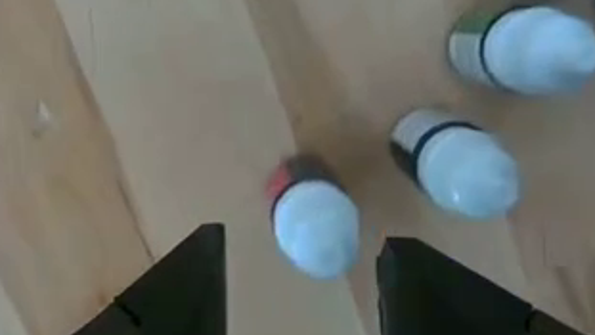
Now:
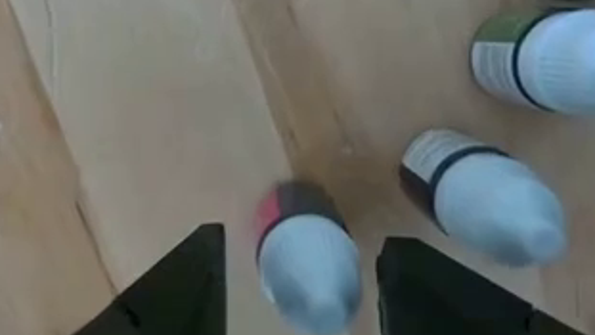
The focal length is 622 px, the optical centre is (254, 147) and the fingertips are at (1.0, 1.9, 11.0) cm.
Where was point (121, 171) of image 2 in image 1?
[153, 151]
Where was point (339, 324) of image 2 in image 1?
[341, 267]
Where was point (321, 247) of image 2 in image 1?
[324, 207]
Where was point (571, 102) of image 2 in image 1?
[527, 84]
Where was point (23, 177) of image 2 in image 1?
[70, 157]
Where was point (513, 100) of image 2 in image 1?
[483, 82]
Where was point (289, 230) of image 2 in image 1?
[298, 194]
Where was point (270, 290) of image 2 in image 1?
[283, 242]
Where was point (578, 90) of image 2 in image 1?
[531, 75]
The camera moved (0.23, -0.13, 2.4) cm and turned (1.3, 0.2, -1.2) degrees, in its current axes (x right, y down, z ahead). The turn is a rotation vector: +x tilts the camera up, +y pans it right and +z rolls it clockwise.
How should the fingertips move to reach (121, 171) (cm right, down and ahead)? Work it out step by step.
Same point in image 1: (153, 151)
Lens distortion: small
With the camera's turn undone = (153, 151) rotated by (-1.3, -0.2, 1.2) degrees = (151, 163)
Shift in x = 151 - 121 = 30 px
Pixels from centre = 151 - 254 = -103 px
Depth = (focal length * move right - pixels from centre * move ahead) / shift = (622 * 0.23 - (-103) * 2.4) / 30 = (143.06 - (-247.2)) / 30 = 390.26 / 30 = 13.0 cm
Right of the camera = (x - centre x) * depth / focal length = (121 - 254) * 13.0 / 622 = -2.8 cm
Down from the camera = (y - centre y) * depth / focal length = (171 - 147) * 13.0 / 622 = 0.5 cm
Offset = (right, down, depth) - fingertips = (-2.8, 0.5, 13.0) - (1.0, 1.9, 11.0) = (-3.8, -1.4, 2.0) cm
Between the fingers? no
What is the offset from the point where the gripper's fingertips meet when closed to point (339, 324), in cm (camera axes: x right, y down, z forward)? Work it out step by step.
Same point in image 1: (341, 267)
Lens distortion: small
With the camera's turn undone = (341, 267) rotated by (-1.3, -0.2, 1.2) degrees = (336, 283)
Shift in y = 283 - 324 = -41 px
Pixels from centre = 283 - 147 = 136 px
Depth = (focal length * move down - pixels from centre * move ahead) / shift = (622 * (-0.13) - 136 * 2.4) / (-41) = (-80.86 - 326.4) / (-41) = -407.26 / (-41) = 9.9 cm
Right of the camera = (x - centre x) * depth / focal length = (339 - 254) * 9.9 / 622 = 1.4 cm
Down from the camera = (y - centre y) * depth / focal length = (324 - 147) * 9.9 / 622 = 2.8 cm
Offset = (right, down, depth) - fingertips = (1.4, 2.8, 9.9) - (1.0, 1.9, 11.0) = (0.4, 0.9, -1.1) cm
Between the fingers? yes
